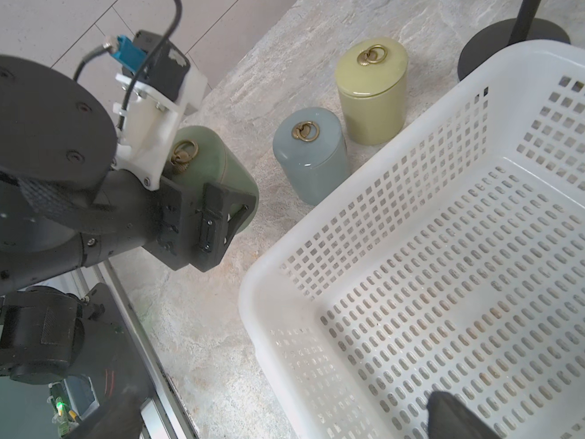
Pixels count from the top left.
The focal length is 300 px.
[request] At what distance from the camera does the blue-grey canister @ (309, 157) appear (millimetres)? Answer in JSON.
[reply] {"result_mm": 320}
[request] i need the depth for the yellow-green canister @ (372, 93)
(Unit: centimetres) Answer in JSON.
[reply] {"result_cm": 32.9}
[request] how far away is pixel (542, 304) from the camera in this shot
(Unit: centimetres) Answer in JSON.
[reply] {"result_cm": 28.0}
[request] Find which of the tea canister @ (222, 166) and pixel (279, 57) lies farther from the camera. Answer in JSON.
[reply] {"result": "pixel (279, 57)"}
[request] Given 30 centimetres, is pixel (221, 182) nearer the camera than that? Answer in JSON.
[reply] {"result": true}
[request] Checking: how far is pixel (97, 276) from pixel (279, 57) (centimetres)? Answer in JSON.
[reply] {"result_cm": 47.5}
